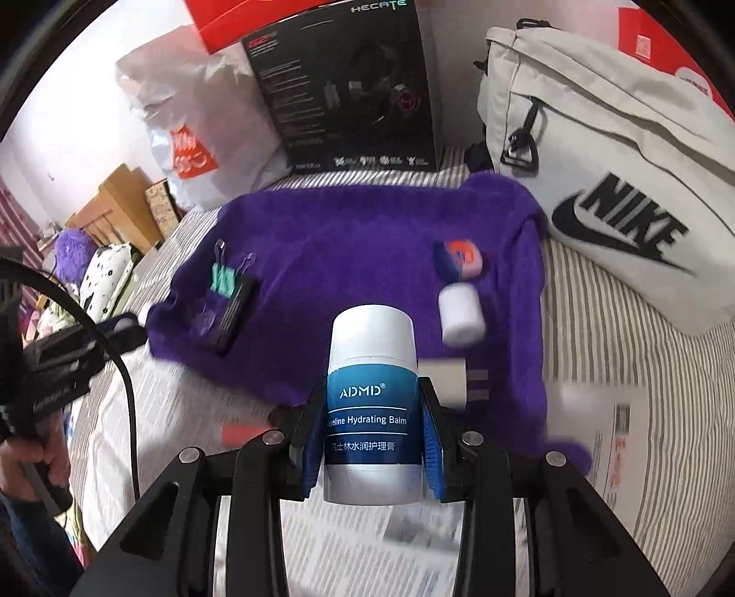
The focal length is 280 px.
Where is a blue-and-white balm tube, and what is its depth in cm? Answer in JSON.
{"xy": [373, 442], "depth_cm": 8.5}
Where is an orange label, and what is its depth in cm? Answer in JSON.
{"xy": [192, 160], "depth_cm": 27.9}
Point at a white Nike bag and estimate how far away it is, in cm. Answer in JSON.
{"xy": [578, 127], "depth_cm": 13.7}
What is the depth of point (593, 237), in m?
0.18
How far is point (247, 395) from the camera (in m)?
0.20
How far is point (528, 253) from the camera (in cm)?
18.5
